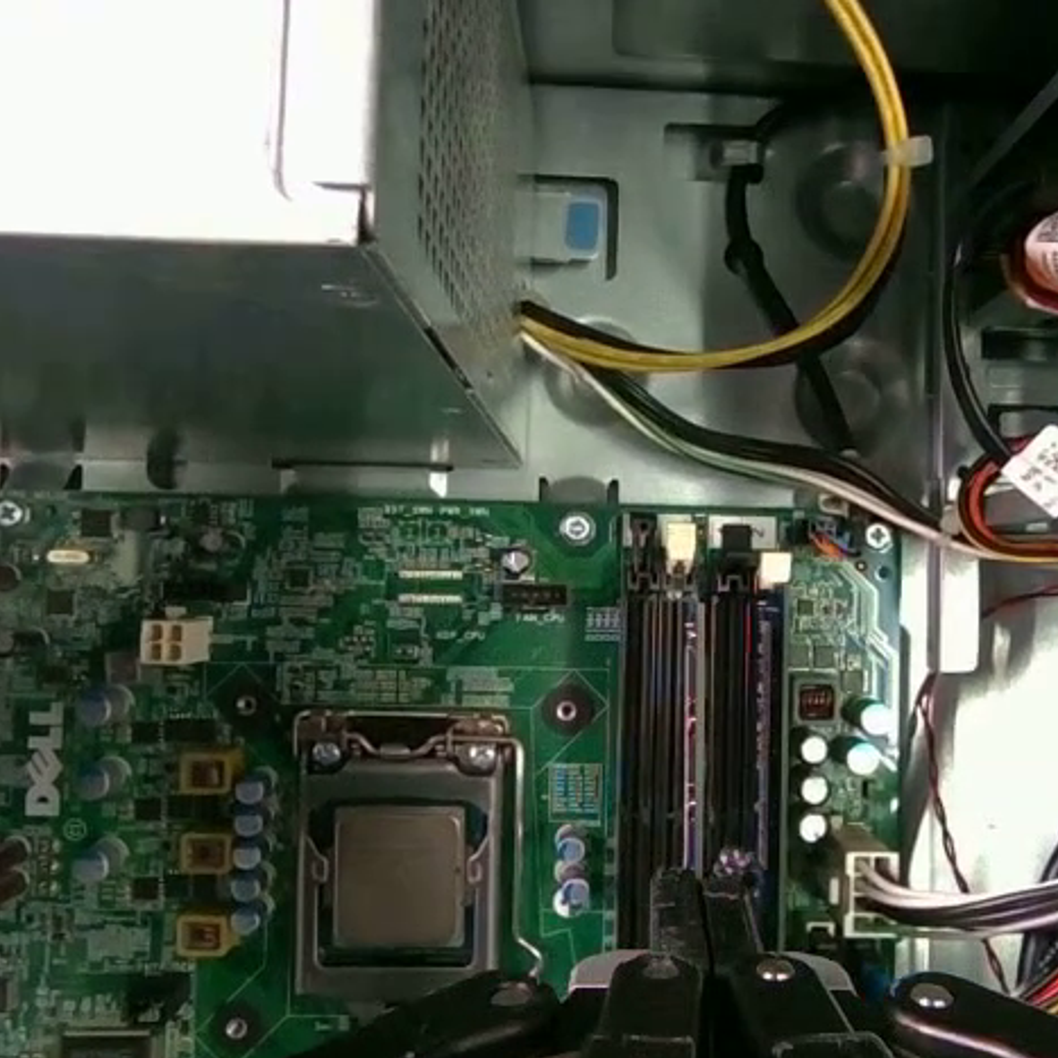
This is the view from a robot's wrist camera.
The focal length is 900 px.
To slide the green motherboard at (272, 771) away from the centre of the photo, which side of it should you push on, left or right?
right
To drag the green motherboard at (272, 771) away from the centre of the photo, which way should it be pulled, left or right?
left
